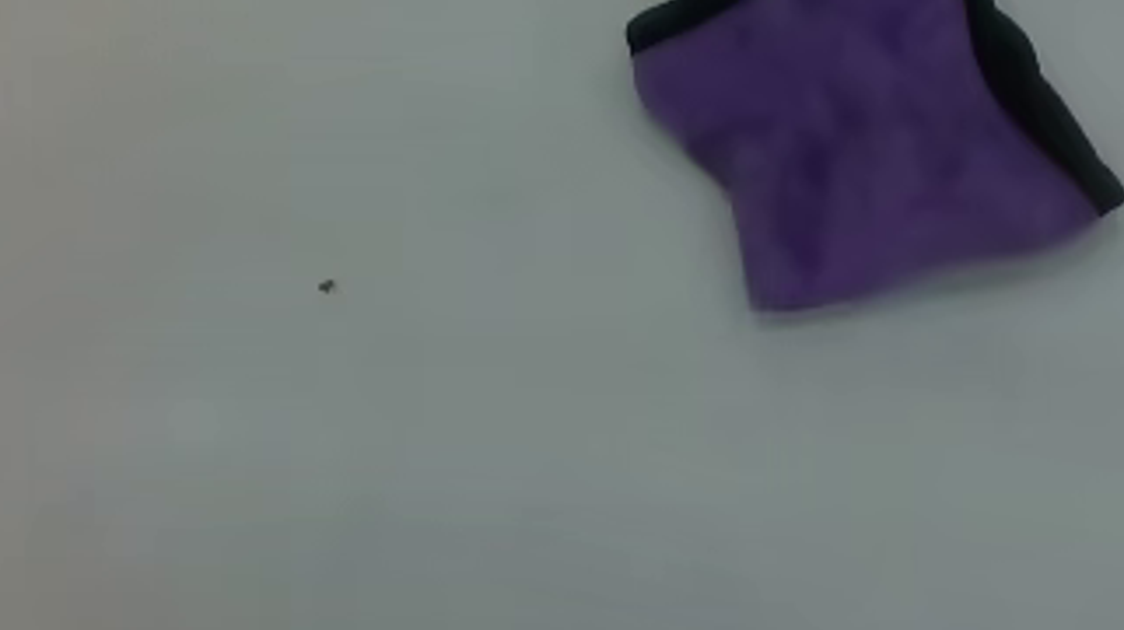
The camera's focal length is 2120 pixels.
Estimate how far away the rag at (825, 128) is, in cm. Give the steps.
True span ≈ 9.8 cm
Endpoints: (716, 182), (1021, 32)
Apparent span = √((1021 − 716)² + (182 − 32)²) = 340 px
Distance from the camera = focal length × true span ÷ apparent span = 2120 × 9.8 ÷ 340 = 61.1 cm
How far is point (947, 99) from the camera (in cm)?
59.9
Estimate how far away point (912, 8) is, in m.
0.617
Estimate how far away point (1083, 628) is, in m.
0.516
